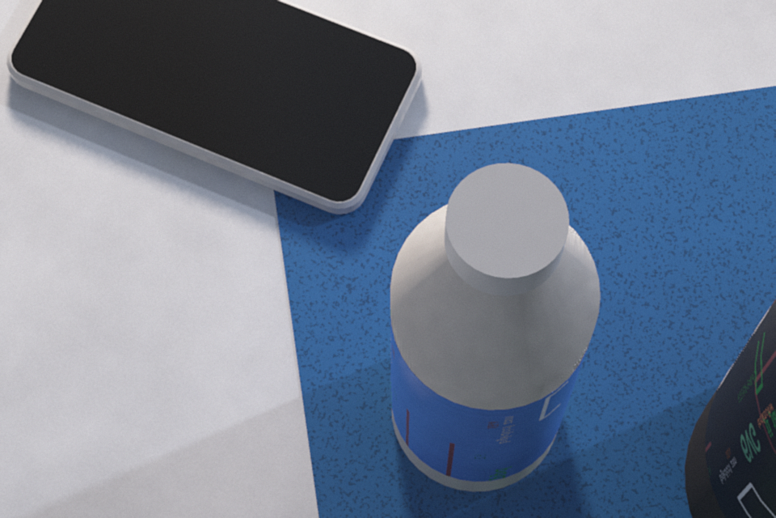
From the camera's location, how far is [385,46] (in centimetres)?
60.3

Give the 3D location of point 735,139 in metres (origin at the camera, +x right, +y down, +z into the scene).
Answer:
(0.126, -0.043, 0.599)

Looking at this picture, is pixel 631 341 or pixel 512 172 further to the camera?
pixel 631 341

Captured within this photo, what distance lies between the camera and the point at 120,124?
0.597m

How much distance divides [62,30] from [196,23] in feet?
0.160

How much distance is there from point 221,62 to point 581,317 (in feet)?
0.704

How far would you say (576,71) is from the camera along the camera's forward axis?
609 millimetres

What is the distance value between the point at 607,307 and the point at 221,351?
0.135 meters

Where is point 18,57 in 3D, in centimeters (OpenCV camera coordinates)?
(-13.4, -7.3, 60.2)

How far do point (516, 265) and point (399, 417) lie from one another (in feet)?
0.461

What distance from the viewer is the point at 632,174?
59.4 centimetres

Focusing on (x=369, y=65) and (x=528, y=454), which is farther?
(x=369, y=65)

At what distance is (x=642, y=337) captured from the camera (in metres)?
0.573

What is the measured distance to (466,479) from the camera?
53.9 cm

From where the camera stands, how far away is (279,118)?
59.3cm

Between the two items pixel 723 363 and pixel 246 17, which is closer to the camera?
pixel 723 363

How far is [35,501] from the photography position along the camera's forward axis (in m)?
0.554
